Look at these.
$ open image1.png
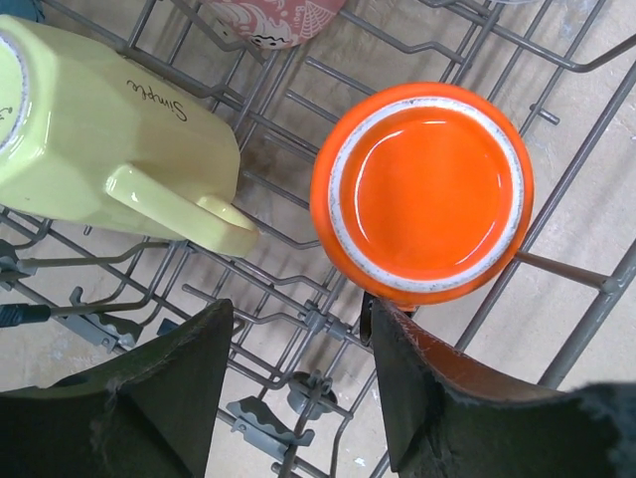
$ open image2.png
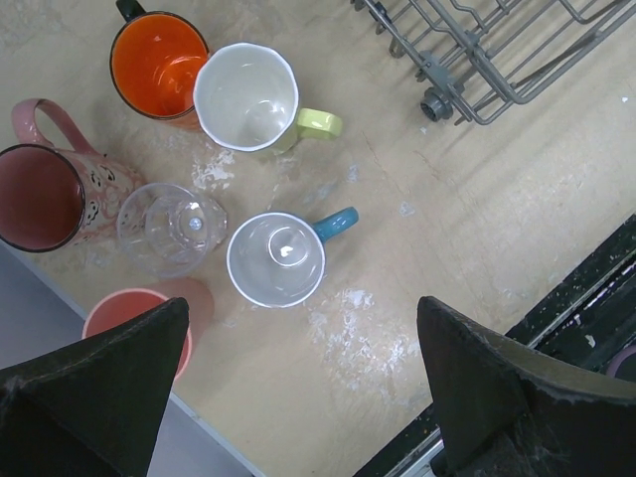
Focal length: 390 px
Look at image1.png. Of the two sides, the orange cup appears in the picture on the right.
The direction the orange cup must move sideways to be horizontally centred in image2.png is right.
